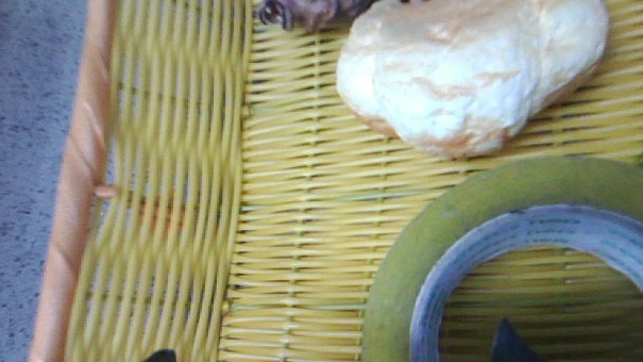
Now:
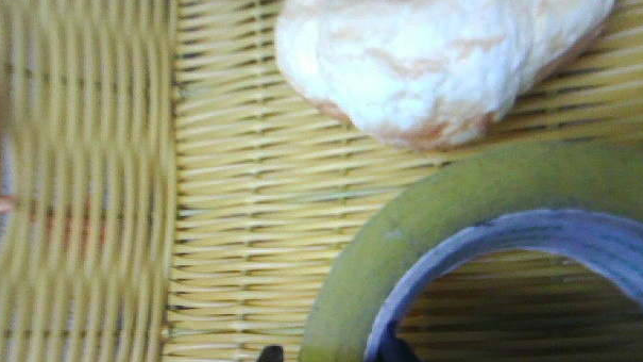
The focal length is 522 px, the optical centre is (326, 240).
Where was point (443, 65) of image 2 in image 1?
[472, 91]
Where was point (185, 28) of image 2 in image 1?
[255, 59]
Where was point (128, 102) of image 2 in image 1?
[207, 116]
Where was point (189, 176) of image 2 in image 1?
[252, 178]
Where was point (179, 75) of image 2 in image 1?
[248, 96]
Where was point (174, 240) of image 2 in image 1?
[237, 230]
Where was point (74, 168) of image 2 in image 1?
[163, 166]
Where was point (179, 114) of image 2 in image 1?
[246, 128]
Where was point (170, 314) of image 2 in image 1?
[230, 292]
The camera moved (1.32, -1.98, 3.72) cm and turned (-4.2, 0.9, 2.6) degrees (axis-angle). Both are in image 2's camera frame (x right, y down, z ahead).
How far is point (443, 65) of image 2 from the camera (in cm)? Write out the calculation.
Match in image 1: (472, 91)
Lens distortion: small
With the camera's turn undone = (472, 91) rotated by (4.2, -0.9, -2.6) degrees = (459, 43)
Disparity in y = 43 - 65 = -22 px
Pixels from centre = 43 - 240 = -197 px
Depth = (focal length × move down - pixels from centre × move ahead) / disparity = (522 × (-1.98) - (-197) × 3.72) / (-22) = (-1033.56 - (-732.84)) / (-22) = -300.72 / (-22) = 13.7 cm
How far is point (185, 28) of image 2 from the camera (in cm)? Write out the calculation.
Match in image 1: (255, 59)
Lens distortion: small
With the camera's turn undone = (255, 59) rotated by (4.2, -0.9, -2.6) degrees = (235, 18)
Disparity in x = 235 - 185 = 50 px
Pixels from centre = 235 - 326 = -91 px
Depth = (focal length × move right - pixels from centre × move ahead) / disparity = (522 × 1.32 - (-91) × 3.72) / 50 = (689.04 - (-338.52)) / 50 = 1027.56 / 50 = 20.6 cm
